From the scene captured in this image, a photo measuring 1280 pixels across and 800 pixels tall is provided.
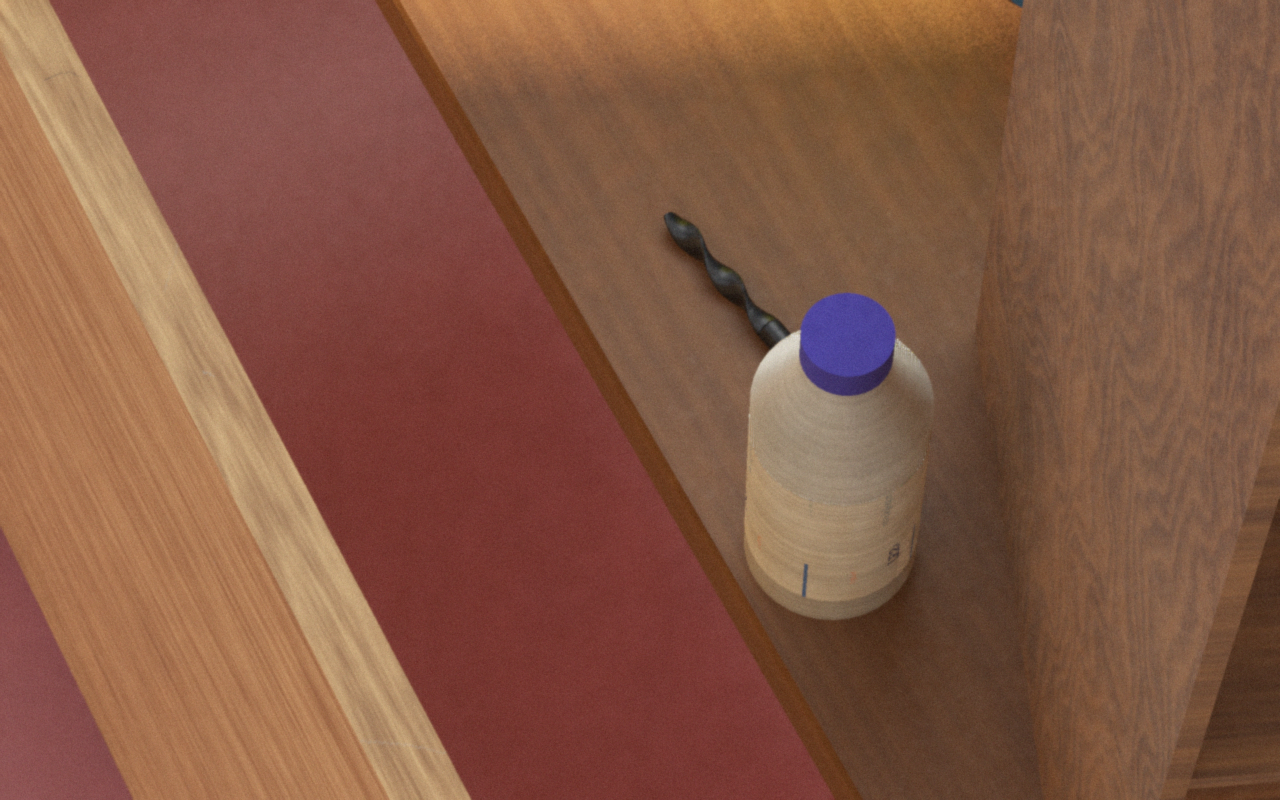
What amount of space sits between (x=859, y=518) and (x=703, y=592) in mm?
1081

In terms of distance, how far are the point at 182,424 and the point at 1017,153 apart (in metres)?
0.284

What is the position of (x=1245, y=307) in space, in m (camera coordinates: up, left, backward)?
(0.021, -0.138, -0.888)

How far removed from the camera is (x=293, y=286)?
244.8cm

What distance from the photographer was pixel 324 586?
110.6cm

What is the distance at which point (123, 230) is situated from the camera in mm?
1161

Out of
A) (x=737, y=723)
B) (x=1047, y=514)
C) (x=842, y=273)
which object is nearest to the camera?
(x=1047, y=514)

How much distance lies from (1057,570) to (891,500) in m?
0.066

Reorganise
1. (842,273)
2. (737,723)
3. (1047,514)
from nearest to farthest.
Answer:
(1047,514) → (842,273) → (737,723)

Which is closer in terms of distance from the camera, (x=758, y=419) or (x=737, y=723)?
(x=758, y=419)

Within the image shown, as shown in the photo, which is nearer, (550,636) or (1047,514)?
(1047,514)

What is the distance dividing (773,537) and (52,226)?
26.0 centimetres

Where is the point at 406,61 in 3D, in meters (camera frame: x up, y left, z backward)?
(0.220, 0.152, -2.526)

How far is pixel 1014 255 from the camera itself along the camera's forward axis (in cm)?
127.1

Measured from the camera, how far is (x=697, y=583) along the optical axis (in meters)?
2.349

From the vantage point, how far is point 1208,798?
1298mm

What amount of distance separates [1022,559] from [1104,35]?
0.975ft

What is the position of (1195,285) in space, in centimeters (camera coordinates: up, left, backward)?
(2.8, -13.6, -94.9)

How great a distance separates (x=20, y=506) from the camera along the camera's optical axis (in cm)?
209.6

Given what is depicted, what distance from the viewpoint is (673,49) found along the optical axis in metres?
1.447

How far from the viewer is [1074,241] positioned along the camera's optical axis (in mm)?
1139

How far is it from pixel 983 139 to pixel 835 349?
23.5 cm

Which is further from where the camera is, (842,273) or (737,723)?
(737,723)
